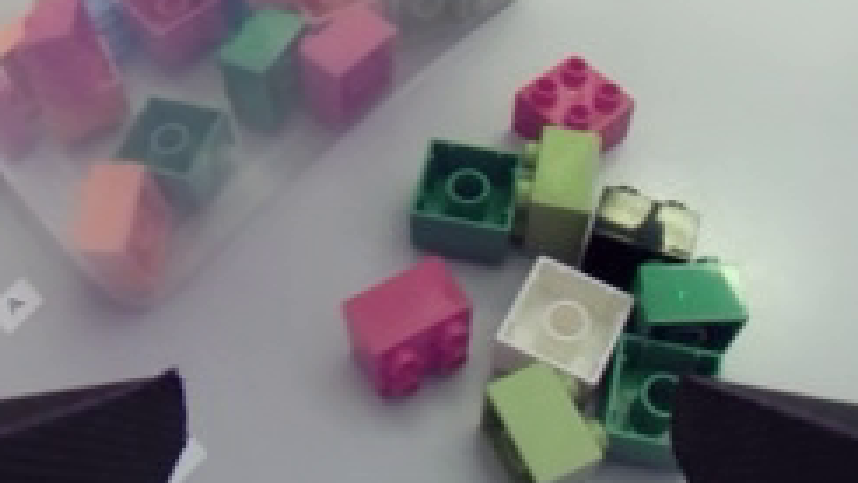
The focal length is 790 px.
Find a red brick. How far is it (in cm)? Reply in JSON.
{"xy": [407, 323], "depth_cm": 21.4}
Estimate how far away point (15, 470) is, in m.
0.06
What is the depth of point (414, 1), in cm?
26.9
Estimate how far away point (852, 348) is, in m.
0.24
